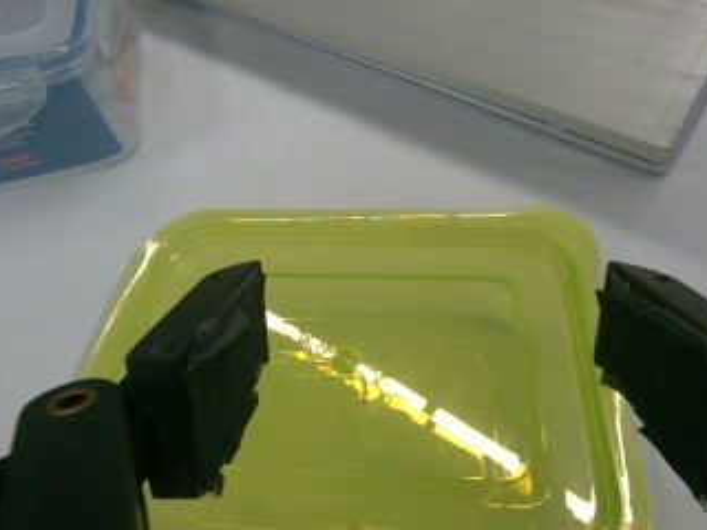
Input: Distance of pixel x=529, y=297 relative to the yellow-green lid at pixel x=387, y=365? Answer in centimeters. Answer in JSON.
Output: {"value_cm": 6.7}
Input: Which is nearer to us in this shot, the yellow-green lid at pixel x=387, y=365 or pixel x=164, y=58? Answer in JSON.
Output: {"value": "yellow-green lid at pixel x=387, y=365"}
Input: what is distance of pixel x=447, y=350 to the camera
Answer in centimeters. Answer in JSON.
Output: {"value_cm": 19.1}
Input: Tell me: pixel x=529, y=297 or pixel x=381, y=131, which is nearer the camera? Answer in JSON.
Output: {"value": "pixel x=529, y=297"}
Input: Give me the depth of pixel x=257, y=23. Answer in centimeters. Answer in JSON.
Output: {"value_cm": 34.6}
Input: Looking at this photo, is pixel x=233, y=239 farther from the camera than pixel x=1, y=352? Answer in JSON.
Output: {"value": false}
